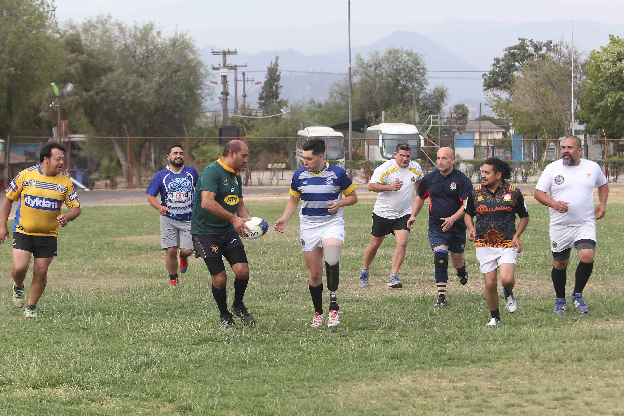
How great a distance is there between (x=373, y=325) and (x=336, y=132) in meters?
38.8

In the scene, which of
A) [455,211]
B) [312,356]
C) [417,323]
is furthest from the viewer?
[455,211]

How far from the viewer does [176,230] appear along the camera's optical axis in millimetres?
9305

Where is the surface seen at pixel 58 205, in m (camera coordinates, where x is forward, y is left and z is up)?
(7.39, 2.91, 0.03)

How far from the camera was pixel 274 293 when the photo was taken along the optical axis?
27.9 feet

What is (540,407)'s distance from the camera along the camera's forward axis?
4.21 metres

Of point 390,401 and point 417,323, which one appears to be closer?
point 390,401

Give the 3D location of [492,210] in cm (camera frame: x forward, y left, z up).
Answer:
(658, -185, -2)

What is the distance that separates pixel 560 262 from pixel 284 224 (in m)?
3.10

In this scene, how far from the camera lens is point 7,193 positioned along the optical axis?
742 cm

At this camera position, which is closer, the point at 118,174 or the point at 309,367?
the point at 309,367

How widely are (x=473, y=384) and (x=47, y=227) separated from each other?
5.05 meters

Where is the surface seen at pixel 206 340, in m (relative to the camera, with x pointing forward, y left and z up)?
(6.07, 0.99, -1.25)

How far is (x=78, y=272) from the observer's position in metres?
10.5

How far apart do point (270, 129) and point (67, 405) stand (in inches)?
2638

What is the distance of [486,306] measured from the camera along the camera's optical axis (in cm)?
736

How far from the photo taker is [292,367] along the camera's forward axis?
17.0ft

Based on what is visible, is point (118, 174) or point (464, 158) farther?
point (464, 158)

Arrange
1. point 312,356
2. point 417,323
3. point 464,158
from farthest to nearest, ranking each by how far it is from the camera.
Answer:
point 464,158
point 417,323
point 312,356

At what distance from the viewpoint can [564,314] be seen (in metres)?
6.90

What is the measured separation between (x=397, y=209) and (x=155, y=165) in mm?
32737

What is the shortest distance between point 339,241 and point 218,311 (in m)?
1.79

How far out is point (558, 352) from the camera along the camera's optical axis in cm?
536
